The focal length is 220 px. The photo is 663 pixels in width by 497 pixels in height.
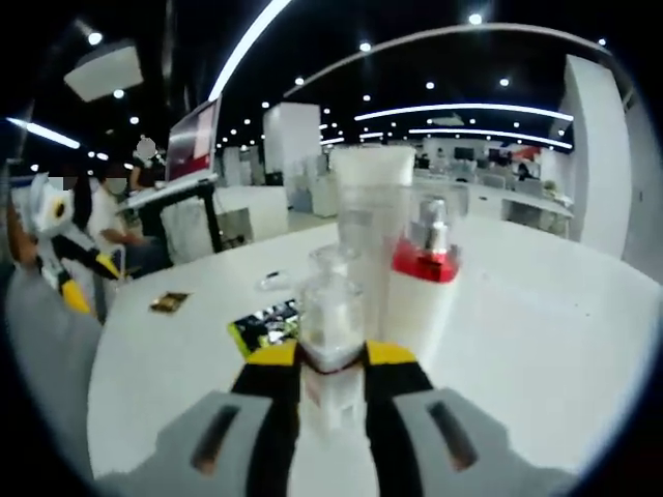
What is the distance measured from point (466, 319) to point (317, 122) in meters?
5.262

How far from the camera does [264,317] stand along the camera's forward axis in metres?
0.255

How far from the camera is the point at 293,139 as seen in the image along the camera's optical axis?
4279 millimetres

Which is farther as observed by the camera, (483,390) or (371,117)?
(371,117)

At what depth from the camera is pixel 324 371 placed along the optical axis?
0.091 meters

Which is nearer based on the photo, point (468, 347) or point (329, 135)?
point (468, 347)

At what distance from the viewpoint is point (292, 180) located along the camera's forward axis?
4.440m

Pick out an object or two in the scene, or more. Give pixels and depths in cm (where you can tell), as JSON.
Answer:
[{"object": "red-collared pump bottle", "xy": [425, 259], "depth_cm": 10.4}, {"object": "small clear-capped bottle", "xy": [329, 311]}]

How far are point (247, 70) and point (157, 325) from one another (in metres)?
4.121

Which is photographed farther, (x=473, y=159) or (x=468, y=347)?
(x=473, y=159)

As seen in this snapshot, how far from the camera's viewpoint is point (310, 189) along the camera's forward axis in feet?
13.268

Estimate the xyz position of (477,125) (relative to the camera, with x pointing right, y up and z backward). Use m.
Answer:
(3.741, 3.144, -4.015)

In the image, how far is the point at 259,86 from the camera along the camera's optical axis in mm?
3257

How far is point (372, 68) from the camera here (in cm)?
285.2

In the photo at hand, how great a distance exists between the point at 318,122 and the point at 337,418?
5364 mm

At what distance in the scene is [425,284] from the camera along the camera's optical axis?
10.3cm

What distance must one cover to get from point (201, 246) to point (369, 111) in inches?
218.08

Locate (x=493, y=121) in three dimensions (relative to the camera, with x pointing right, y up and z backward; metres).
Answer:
(4.142, 3.230, -3.689)
